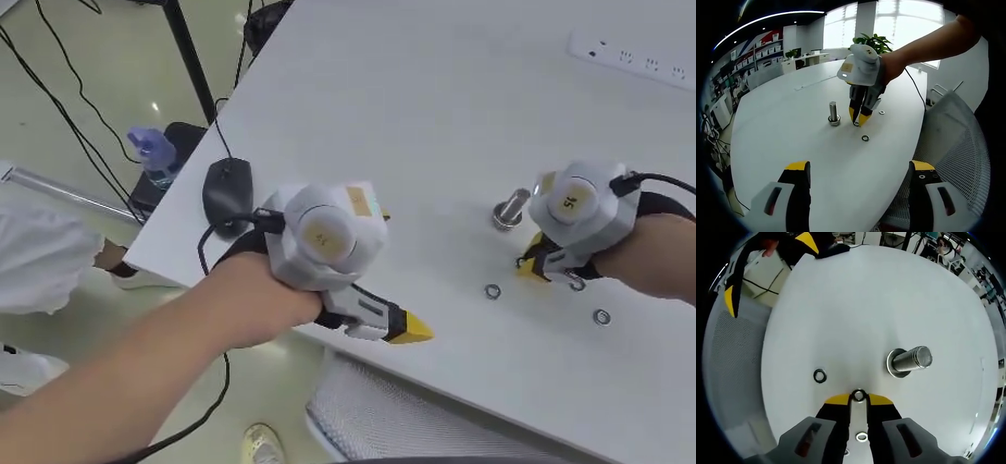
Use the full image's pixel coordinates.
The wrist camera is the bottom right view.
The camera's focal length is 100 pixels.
What's the length of the vector from the point at (886,427) to the small washer @ (859,395), in millimetres? Leave out the unit.
Answer: 72
Judge whether the point at (935,362) lies more than 69 millimeters away from the camera.
Answer: yep
I'd like to know how much farther the point at (895,278) is than the point at (930,379) from where the camera is. Use millimetres. Leave out the unit.
Answer: 46
From the point at (935,362), how far is the point at (895,278), in millimetres? Leave out the unit.
Answer: 188
Give the depth of the point at (886,427) relative to the camera. Use millimetres. Leave out the unit.
Answer: 52
Compute the depth of the small washer @ (859,395) in camera coordinates. Use millimetres. Leave out the unit.
Answer: 123
depth of the point at (838,389)
Use millimetres. Leave out the unit.
Answer: 125
